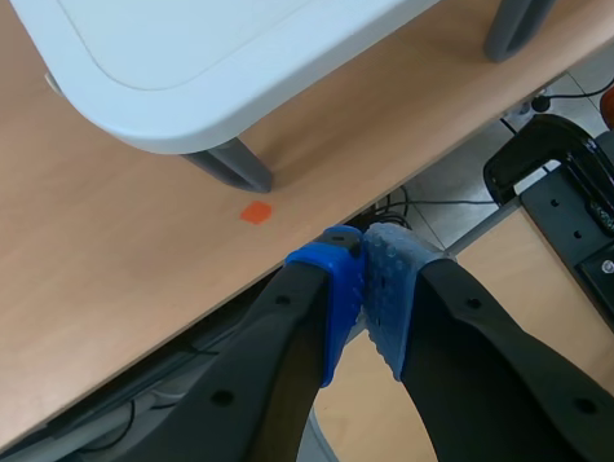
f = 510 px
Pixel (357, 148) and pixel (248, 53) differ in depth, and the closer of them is pixel (248, 53).
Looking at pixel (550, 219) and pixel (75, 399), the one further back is pixel (75, 399).
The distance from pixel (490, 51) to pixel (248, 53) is 27.2 cm.
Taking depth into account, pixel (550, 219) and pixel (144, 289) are 35.4 cm apart.
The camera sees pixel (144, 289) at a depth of 46.7 cm.
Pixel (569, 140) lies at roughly 38.6 cm from the camera.
